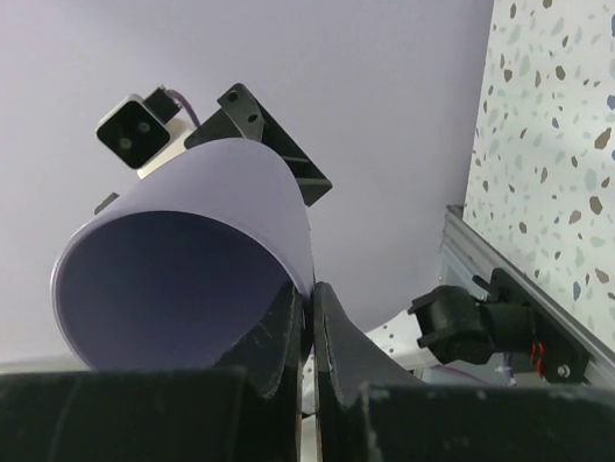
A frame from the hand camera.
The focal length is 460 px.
What's the camera depth reading for pixel (609, 77)?
(A) 213mm (B) 444mm
(B) 444mm
What's the camera depth reading for pixel (50, 172)?
(A) 349mm (B) 1494mm (C) 723mm (D) 169mm
(C) 723mm
What's the camera depth reading for pixel (86, 282)?
(A) 145mm (B) 93mm
(A) 145mm
